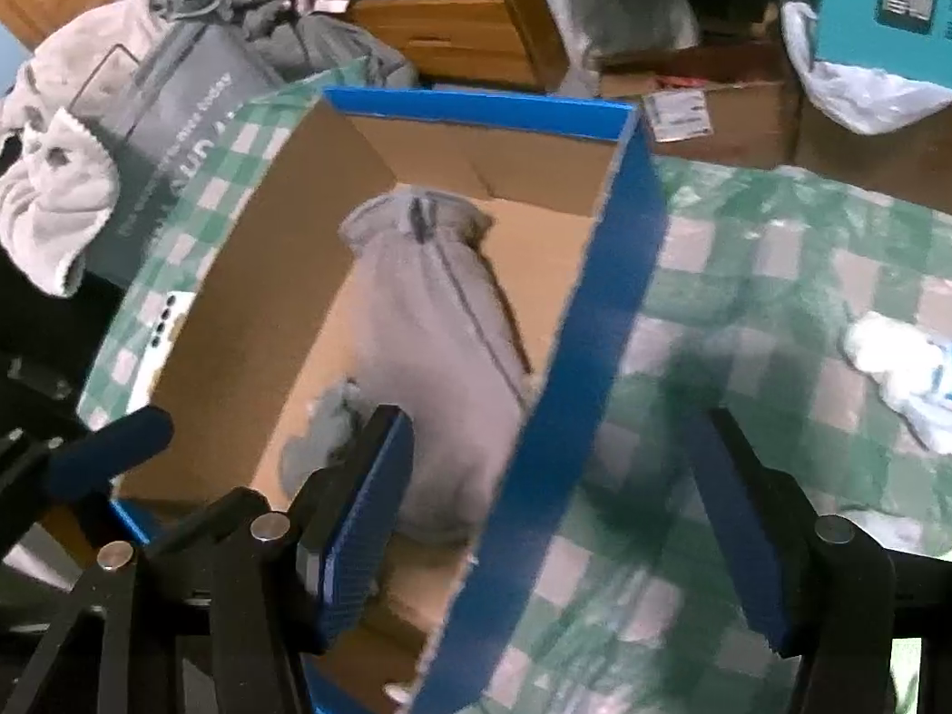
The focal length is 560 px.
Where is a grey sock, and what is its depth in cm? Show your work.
Position in the image: (435, 335)
Edges: (357, 383), (516, 345)
Span in pixels = √((516 - 357)² + (383 - 345)²) = 163 px
True span ≈ 9.7 cm
Depth = focal length · true span / span in pixels = 560 · 9.7 / 163 = 33.3 cm
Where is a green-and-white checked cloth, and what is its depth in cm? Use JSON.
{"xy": [652, 655], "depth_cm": 22.8}
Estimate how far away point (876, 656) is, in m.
0.05
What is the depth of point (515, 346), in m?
0.34
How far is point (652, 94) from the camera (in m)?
0.67
